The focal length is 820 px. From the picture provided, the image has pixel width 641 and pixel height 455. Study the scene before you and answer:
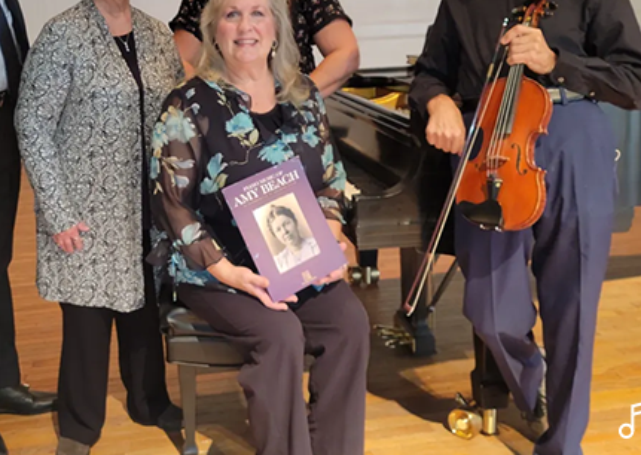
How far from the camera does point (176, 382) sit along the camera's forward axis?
3.19 meters

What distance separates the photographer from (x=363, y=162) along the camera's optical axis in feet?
9.82

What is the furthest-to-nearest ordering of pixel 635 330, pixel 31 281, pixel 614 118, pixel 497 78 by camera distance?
pixel 31 281 > pixel 635 330 > pixel 614 118 > pixel 497 78

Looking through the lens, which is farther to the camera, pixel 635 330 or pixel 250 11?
pixel 635 330

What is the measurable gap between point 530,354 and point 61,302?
142 cm

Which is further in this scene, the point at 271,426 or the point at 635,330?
the point at 635,330

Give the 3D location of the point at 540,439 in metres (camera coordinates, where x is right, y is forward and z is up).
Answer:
(0.61, 2.38, -0.59)

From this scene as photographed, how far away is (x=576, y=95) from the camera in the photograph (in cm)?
218

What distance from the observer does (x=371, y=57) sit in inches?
327

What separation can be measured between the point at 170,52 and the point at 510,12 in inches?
39.8

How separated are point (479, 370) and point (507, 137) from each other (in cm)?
89

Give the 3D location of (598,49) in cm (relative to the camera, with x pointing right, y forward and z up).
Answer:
(74, 221, 48)

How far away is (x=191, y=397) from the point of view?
8.23ft

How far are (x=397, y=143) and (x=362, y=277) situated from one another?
1.47 meters

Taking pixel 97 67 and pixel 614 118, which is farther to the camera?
pixel 614 118

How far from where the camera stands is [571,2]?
2.18 m

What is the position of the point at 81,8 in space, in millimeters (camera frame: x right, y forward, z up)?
(-703, 2321, 644)

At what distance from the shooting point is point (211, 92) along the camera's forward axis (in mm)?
2245

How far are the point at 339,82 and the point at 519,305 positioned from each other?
0.94 m

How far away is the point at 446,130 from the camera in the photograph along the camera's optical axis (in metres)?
2.24

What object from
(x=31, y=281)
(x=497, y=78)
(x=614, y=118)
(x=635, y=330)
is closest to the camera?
(x=497, y=78)

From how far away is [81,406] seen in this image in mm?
2578

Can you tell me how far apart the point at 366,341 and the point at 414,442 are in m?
0.60
